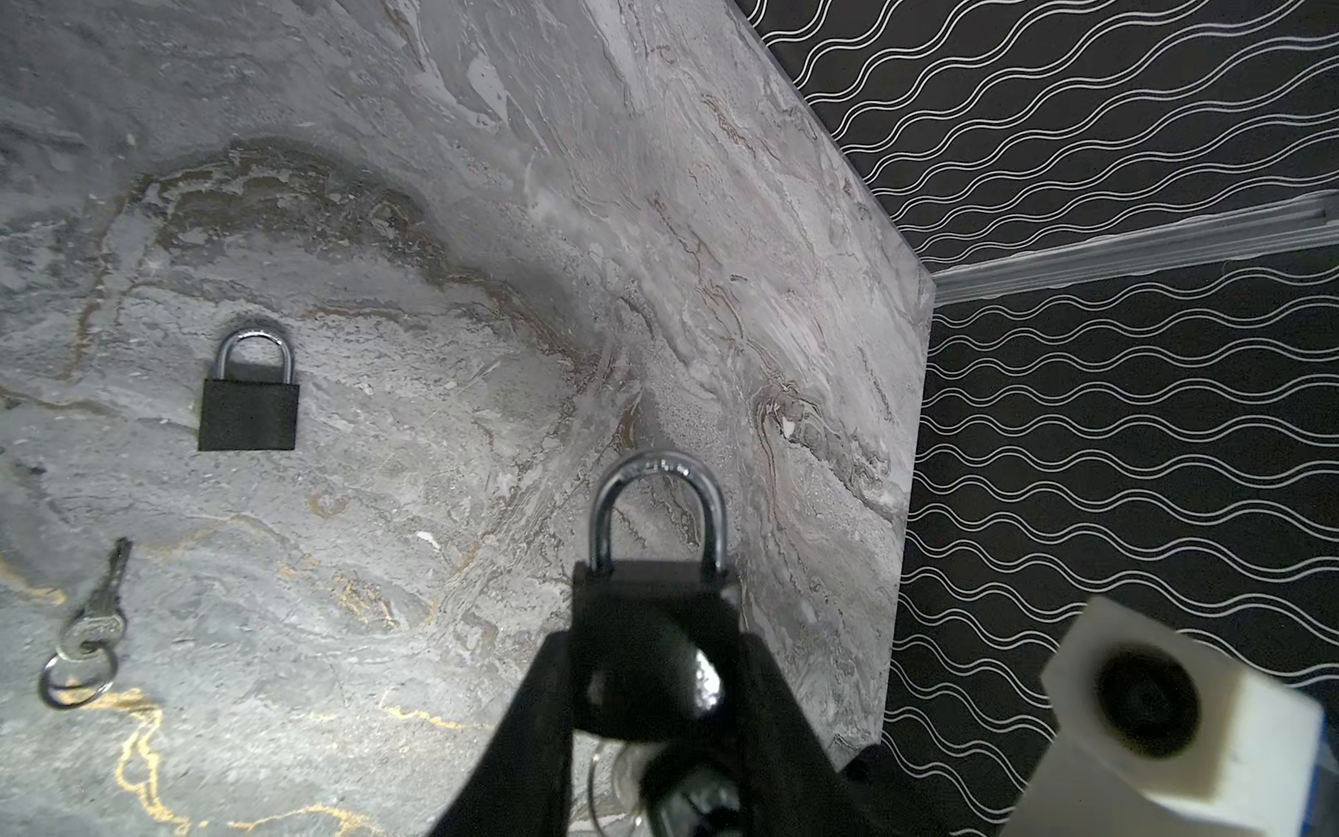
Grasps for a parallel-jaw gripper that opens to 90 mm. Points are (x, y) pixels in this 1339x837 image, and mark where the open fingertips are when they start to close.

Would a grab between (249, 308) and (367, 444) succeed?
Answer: No

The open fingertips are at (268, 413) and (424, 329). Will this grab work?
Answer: No

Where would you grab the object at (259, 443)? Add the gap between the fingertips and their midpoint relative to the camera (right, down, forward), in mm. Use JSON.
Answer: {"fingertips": [[162, 415], [329, 415]], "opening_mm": 55, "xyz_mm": [-178, 10, 206]}

